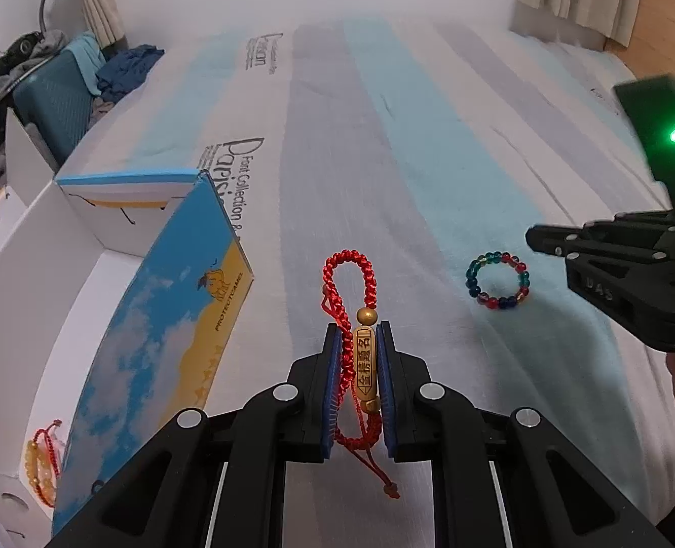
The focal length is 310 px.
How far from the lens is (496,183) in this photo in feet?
1.119

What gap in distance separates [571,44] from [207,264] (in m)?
1.595

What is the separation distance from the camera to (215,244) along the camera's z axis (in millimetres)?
202

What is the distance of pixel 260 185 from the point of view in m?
0.357

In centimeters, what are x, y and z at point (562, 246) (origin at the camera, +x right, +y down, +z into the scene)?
(13.6, -1.5, 15.3)

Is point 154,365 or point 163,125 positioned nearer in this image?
point 154,365

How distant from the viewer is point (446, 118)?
0.442 metres

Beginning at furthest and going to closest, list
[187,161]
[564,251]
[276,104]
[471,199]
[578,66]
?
[578,66], [276,104], [187,161], [471,199], [564,251]

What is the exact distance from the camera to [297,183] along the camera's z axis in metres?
0.353

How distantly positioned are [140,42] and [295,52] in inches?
25.13

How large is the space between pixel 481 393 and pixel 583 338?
0.395 feet

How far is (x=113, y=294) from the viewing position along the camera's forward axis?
268mm

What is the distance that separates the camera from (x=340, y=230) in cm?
30.4

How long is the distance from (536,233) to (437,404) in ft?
0.556

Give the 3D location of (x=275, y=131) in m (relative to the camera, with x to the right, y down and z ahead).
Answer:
(-0.098, -0.215, 0.435)

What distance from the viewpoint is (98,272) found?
0.287m

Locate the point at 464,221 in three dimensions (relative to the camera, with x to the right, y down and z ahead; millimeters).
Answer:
(133, -55, 304)

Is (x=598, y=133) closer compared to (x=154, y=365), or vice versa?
(x=154, y=365)

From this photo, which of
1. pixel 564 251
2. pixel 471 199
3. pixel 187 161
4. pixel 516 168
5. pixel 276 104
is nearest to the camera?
pixel 564 251

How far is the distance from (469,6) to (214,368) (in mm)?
1271

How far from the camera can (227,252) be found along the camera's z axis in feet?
0.722

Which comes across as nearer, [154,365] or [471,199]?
[154,365]

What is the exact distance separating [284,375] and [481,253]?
0.209 meters
